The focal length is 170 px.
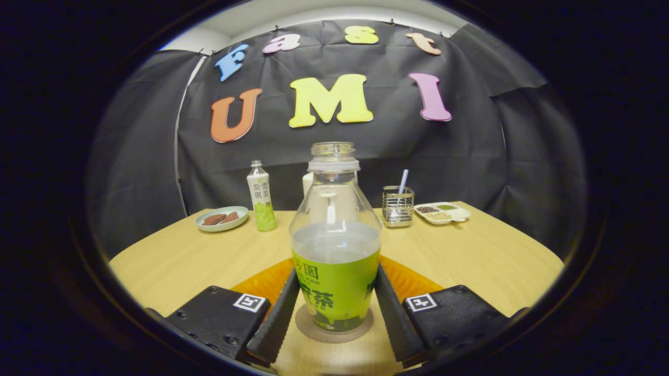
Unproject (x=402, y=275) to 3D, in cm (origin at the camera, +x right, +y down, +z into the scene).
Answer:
(4.6, 7.0, 10.1)

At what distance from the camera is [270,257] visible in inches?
11.39

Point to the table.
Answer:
[486,256]

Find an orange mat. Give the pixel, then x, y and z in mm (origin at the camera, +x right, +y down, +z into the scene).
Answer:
(262,284), at (-52, 72, 87)

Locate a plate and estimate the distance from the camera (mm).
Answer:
(222, 218), 487 mm

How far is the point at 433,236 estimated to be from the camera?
0.342 m

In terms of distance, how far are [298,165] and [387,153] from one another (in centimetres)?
34.5

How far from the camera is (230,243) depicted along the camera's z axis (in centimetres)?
33.3

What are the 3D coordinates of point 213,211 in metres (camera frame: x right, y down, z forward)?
(-0.487, 0.090, 0.514)

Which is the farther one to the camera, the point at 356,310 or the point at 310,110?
the point at 310,110

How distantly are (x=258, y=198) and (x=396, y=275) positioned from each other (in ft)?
1.279

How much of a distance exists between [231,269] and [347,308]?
249 millimetres

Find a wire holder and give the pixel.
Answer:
(398, 207)

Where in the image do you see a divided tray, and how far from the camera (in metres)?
[441, 212], 0.438 metres

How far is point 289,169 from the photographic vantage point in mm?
640

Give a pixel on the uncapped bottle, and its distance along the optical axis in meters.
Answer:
[334, 245], 0.090 meters

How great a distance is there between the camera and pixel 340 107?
600mm

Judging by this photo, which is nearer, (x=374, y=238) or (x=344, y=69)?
(x=374, y=238)

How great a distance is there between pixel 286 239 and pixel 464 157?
0.784 meters

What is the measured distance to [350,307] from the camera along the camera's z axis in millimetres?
100

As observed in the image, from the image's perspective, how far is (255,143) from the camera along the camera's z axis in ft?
2.058

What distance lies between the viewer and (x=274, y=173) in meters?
0.644

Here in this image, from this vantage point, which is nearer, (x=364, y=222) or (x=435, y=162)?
(x=364, y=222)
